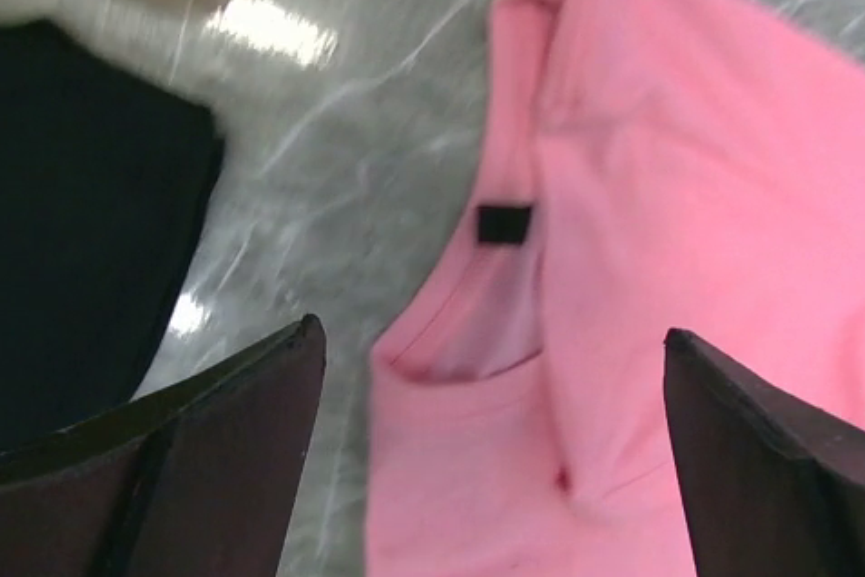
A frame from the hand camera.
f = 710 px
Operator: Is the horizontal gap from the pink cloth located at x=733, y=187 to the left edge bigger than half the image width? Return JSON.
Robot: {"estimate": "yes"}
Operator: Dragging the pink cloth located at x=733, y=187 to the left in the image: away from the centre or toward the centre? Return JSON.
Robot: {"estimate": "toward the centre"}
